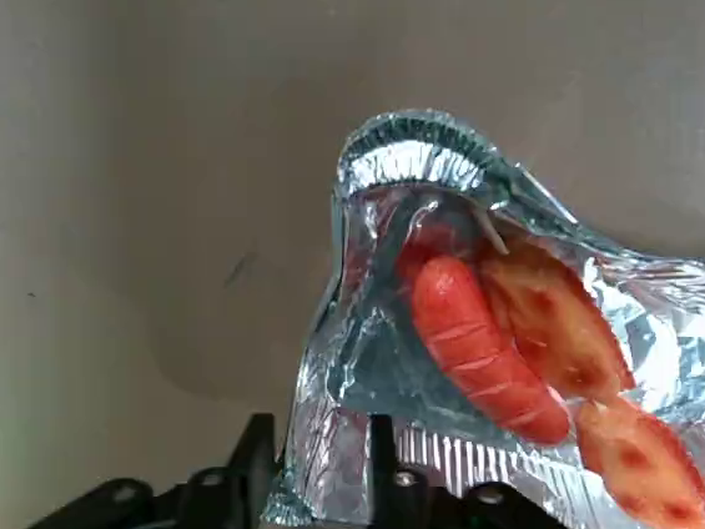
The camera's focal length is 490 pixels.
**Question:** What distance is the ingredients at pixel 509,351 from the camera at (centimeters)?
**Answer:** Around 18.0 cm.

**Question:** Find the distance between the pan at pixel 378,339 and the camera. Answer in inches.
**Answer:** 7.2 in or so.

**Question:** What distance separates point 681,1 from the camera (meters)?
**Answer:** I'd estimate 0.154 m.

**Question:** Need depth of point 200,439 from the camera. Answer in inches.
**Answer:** Depth: 9.0 in.

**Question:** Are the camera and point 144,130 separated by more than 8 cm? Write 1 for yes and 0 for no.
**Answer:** 1

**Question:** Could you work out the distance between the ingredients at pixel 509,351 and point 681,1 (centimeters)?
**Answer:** About 12.5 cm apart.

